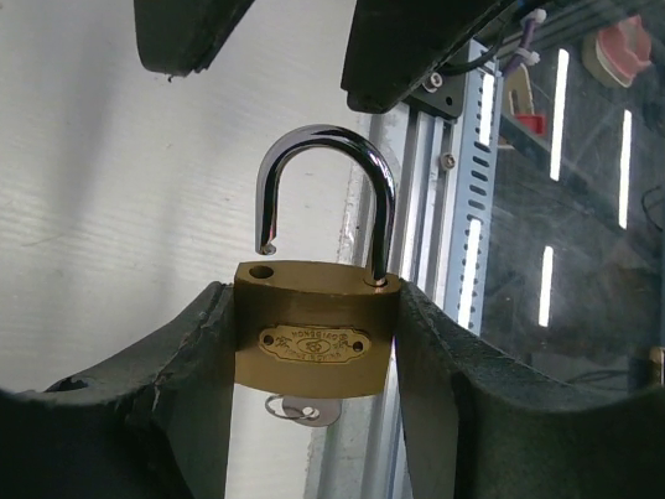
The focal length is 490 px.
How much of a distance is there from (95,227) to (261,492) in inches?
6.06

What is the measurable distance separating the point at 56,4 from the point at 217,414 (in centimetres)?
19.8

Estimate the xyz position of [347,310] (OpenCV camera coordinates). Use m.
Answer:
(0.004, 0.017, 0.134)

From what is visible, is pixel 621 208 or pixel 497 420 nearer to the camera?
pixel 497 420

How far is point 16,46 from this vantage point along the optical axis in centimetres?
19.5

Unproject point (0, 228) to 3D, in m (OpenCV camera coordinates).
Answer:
(-0.133, -0.008, 0.190)

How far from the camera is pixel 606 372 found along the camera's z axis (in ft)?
1.441

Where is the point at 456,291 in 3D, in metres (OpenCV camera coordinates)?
(0.084, 0.029, 0.335)

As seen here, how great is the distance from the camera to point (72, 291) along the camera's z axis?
20.3 centimetres

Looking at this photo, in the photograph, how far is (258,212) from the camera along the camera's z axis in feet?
0.447

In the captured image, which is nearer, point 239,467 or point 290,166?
point 239,467

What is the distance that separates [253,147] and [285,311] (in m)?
0.141

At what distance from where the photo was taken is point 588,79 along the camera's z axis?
0.447 m

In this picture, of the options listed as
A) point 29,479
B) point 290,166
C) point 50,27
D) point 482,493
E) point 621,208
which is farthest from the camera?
point 621,208

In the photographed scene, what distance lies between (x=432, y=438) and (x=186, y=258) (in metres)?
0.168

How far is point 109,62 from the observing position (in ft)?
0.706

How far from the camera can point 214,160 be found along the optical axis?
24.1 cm

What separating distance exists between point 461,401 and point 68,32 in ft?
0.733

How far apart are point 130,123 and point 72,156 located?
30mm

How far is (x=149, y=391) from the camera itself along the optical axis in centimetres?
6.8

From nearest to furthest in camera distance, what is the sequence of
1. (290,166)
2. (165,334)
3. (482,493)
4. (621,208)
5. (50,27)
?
1. (482,493)
2. (165,334)
3. (50,27)
4. (290,166)
5. (621,208)

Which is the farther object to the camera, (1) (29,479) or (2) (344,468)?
(2) (344,468)

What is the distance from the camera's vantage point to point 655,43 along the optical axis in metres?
0.529
